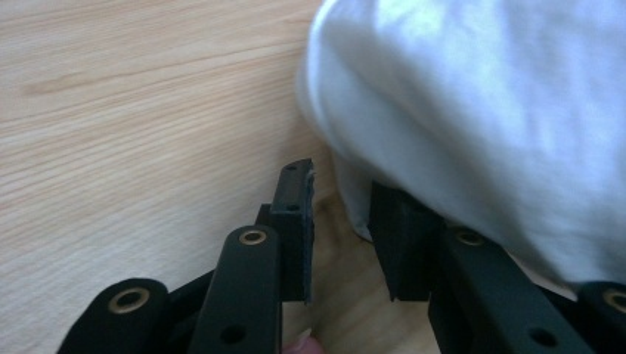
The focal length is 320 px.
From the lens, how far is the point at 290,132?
0.147 m

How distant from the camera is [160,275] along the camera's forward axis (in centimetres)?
10.9

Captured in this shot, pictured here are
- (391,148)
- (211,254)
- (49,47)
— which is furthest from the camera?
(49,47)

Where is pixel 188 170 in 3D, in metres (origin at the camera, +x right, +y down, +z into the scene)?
(-0.050, -0.003, 0.129)

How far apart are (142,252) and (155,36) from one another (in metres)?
0.112

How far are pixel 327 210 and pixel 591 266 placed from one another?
0.267 feet

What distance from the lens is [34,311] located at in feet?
0.317

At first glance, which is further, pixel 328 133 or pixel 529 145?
pixel 328 133

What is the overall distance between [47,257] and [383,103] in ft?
0.383

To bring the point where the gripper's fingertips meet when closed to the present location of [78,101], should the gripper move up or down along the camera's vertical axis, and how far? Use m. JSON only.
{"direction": "up", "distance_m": 0.040}

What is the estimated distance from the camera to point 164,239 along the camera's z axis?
0.375 feet

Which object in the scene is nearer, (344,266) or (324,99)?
(324,99)

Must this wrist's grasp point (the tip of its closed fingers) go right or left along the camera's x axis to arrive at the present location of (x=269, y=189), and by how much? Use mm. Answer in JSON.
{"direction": "left", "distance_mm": 28}

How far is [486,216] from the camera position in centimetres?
7.1

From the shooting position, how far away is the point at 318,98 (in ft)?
0.295

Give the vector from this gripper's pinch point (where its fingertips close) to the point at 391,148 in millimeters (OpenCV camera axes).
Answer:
(10, -15, -32)

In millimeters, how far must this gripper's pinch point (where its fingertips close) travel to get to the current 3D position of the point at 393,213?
31

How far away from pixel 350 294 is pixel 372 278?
11 millimetres

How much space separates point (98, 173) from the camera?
122 mm

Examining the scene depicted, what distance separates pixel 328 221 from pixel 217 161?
0.172 ft

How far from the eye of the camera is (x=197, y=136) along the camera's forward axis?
137 millimetres

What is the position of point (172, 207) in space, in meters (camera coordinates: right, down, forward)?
(-0.053, 0.011, 0.120)

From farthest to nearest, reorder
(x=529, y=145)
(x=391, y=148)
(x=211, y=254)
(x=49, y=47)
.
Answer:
(x=49, y=47) → (x=211, y=254) → (x=391, y=148) → (x=529, y=145)

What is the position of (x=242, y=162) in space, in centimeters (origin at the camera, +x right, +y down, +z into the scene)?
(-3.0, -0.6, 13.5)

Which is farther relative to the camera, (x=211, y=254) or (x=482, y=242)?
(x=211, y=254)

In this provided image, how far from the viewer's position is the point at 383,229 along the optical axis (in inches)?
3.61

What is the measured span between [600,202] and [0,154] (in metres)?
0.182
